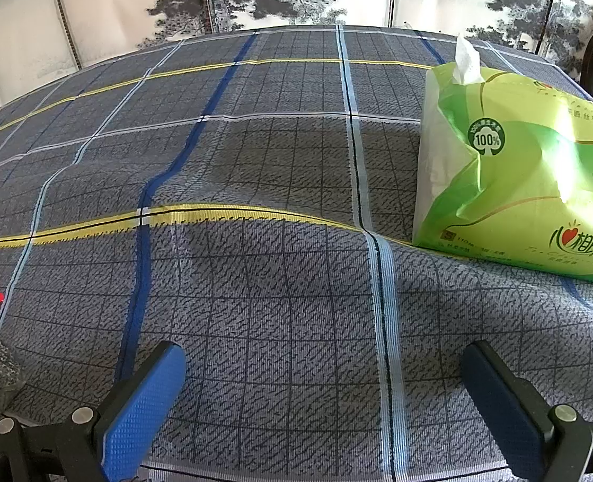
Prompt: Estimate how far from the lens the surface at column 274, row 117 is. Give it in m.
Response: 0.212 meters.

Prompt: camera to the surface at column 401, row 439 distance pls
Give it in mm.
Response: It's 91 millimeters away.

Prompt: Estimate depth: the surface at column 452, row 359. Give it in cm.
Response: Around 10.4 centimeters.

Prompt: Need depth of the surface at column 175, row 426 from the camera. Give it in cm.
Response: Estimated at 9.8 centimeters.

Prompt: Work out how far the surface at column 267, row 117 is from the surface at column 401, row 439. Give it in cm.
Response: Around 20.2 centimeters.

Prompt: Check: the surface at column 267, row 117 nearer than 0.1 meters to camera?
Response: No.

